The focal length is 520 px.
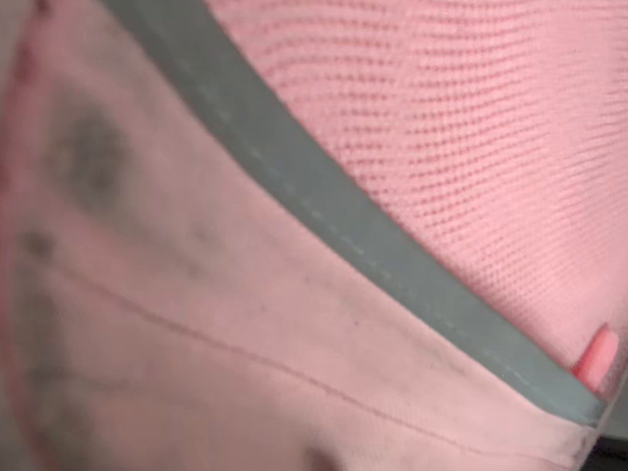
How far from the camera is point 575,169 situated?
12.8cm

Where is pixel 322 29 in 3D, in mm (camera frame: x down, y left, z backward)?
(-25, -1, -67)

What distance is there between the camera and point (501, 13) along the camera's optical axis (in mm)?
91

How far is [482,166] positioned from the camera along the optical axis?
97 millimetres

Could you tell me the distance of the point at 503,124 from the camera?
98 mm

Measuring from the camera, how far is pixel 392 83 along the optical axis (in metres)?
0.077

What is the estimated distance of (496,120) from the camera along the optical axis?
0.316 ft

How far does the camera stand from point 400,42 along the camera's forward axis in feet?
0.250

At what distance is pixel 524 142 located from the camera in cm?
10.6

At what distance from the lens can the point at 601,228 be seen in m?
0.149

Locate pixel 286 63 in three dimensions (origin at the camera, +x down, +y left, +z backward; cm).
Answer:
(-2.0, 0.3, -6.5)
